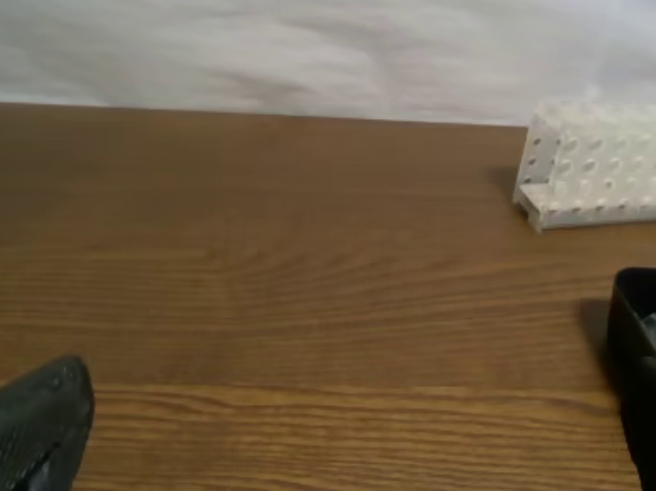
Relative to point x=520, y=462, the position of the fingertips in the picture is higher.
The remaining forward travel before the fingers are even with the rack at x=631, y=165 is 342 mm.
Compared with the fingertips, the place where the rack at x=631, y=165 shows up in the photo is higher.
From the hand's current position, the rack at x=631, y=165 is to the right.
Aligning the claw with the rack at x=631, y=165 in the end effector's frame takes 217 mm right and 104 mm down.
